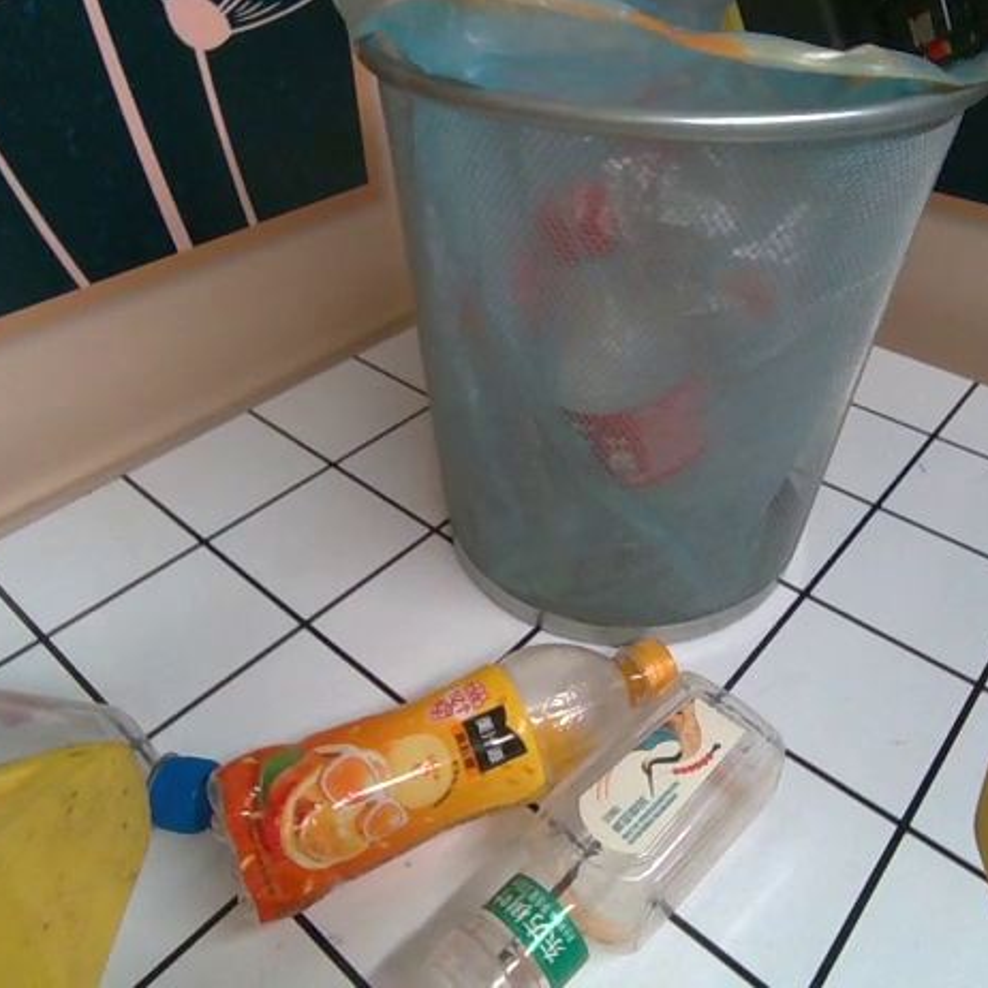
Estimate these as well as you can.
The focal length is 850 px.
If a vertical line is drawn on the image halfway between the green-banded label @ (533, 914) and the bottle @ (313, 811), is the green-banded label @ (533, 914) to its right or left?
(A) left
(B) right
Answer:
B
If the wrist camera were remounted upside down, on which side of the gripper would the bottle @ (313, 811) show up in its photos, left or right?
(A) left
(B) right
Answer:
B
